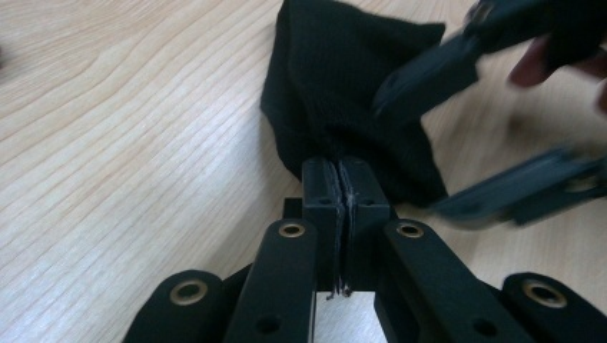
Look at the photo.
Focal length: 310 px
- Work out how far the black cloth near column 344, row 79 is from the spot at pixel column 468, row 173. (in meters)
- 0.079 meters.
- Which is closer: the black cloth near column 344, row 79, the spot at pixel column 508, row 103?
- The black cloth near column 344, row 79.
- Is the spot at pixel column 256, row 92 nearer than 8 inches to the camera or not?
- Yes.
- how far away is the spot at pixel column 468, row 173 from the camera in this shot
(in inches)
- 6.1 inches.
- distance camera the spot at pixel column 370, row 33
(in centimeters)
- 17.2 centimeters.
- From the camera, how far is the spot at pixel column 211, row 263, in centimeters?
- 11.1 centimeters.
